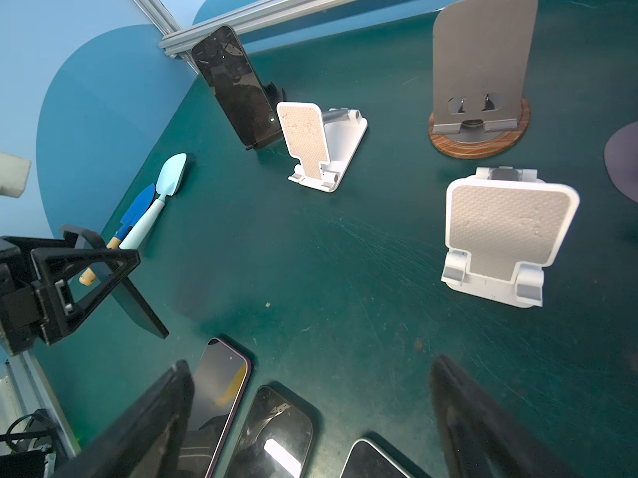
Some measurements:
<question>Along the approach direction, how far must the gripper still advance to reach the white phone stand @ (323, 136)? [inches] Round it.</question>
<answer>10</answer>
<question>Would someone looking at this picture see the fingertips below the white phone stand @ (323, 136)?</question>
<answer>Yes.</answer>
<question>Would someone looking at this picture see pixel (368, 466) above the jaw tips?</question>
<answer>No.</answer>
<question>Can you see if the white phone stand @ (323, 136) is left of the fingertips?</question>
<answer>No.</answer>
